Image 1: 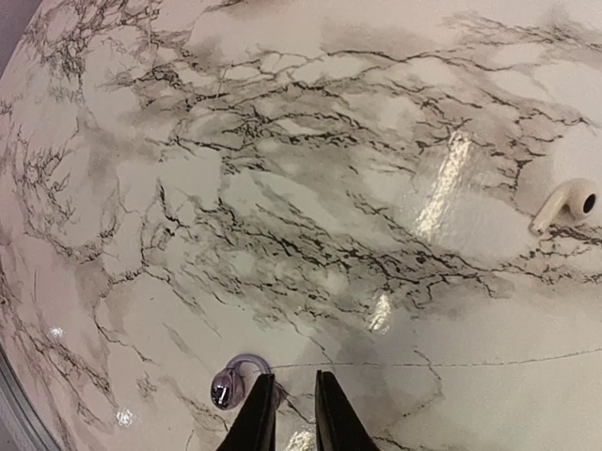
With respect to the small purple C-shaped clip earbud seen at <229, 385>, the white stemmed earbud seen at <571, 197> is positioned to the right in the frame.
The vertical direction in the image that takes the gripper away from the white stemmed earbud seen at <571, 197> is down.
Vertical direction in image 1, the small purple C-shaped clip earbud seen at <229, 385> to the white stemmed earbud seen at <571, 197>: up.
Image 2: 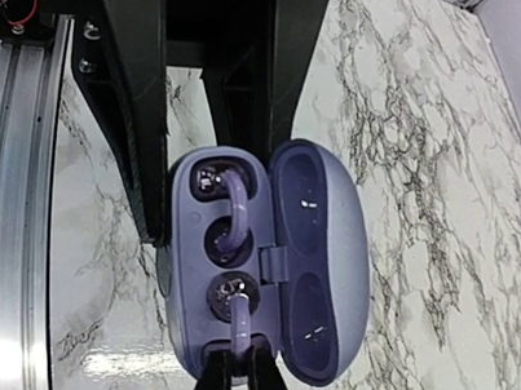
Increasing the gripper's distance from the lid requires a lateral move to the left.
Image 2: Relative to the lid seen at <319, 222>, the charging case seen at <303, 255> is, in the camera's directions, 0.3 cm left, 0.9 cm down and 0.6 cm forward.
